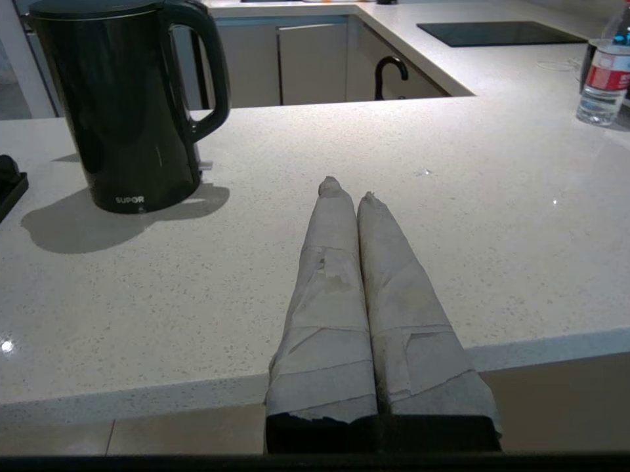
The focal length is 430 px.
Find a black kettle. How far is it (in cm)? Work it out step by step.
Position in the image: (123, 105)
Endpoints: (65, 118), (225, 59)
Size in the image = √((225 - 65)² + (118 - 59)²) = 171 px
Physical size ≈ 18.7 cm
Distance from the camera = focal length · physical size / size in the image = 430 · 18.7 / 171 = 47.0 cm
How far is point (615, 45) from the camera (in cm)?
66.9
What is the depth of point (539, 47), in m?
1.130
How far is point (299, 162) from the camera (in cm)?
61.7
